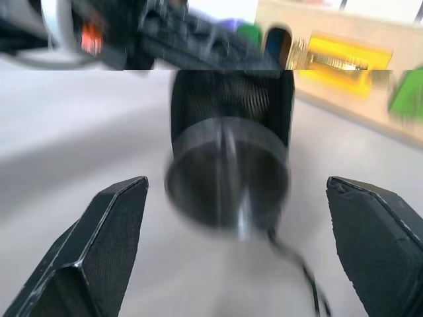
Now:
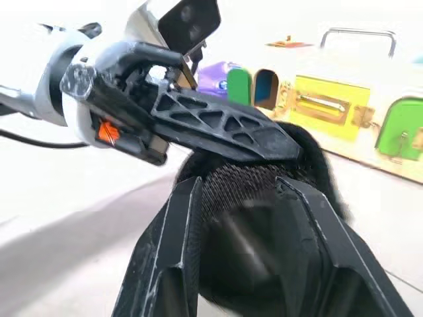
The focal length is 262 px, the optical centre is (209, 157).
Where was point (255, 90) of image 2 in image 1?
[265, 49]
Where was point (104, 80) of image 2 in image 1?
out of view
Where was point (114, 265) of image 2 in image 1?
hidden
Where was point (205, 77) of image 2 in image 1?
hidden
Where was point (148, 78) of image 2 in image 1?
out of view
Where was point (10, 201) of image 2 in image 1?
out of view
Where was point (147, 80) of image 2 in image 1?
out of view
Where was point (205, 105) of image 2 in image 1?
moved
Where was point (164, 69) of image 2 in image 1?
out of view
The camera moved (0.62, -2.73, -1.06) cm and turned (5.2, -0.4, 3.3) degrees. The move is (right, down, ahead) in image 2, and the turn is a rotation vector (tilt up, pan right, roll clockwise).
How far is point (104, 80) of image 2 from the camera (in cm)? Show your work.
In image 1: out of view, so can't triangulate
Estimated depth ≈ 11.3 cm
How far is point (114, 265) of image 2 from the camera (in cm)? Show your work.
In image 1: hidden, so can't triangulate
Estimated depth ≈ 22.7 cm
